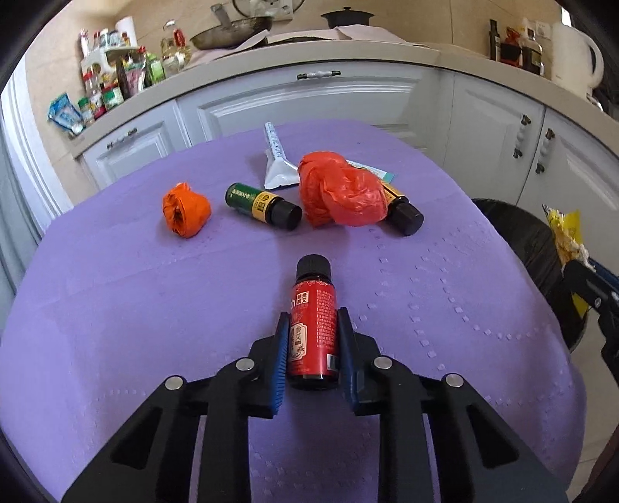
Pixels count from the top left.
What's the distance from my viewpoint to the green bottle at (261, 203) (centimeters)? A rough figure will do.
roughly 17 cm
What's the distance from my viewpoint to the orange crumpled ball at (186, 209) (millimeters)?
roughly 165 mm
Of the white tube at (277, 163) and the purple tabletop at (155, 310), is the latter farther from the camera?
no
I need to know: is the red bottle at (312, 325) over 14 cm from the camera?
no
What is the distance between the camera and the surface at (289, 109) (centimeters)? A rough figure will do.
roughly 55 cm
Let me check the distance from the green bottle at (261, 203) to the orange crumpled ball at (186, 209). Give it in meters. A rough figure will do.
roughly 0.06 m
